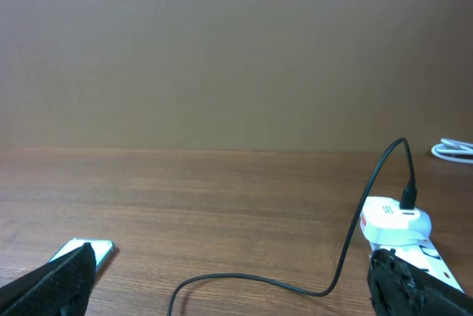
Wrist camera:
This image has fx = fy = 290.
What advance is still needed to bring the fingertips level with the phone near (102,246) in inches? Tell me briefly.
8.4 in more.

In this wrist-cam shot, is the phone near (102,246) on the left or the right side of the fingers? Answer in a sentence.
The answer is left.

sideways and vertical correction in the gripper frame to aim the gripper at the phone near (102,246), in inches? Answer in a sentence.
The gripper should go 6.7 in left and 7.3 in down.

